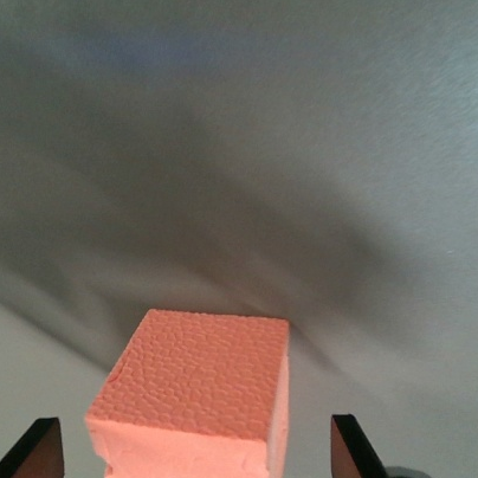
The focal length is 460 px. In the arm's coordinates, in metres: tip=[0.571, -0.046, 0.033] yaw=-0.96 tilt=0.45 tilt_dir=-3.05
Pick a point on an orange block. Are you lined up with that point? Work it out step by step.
Orange block: at (195, 430)
Where the gripper would land: (197, 426)
Offset right in the picture ~ 0.007 m
Offset up in the picture ~ 0.026 m
Picture right, in the arm's axes = (cos(yaw), sin(yaw)) = (cos(-0.96), sin(-0.96)) = (0.574, -0.819)
Picture up, in the arm's axes = (-sin(yaw), cos(yaw)) = (0.819, 0.574)
Move = offset right * picture right + offset up * picture up = 0.007 * (0.574, -0.819) + 0.026 * (0.819, 0.574) = (0.025, 0.009) m
New position = tip + move = (0.571, -0.046) + (0.025, 0.009) = (0.596, -0.037) m
Distance to move = sqrt(0.025**2 + 0.009**2) = 0.027 m
Lined up (within 0.02 m)? 0.027 >= 0.02, so no
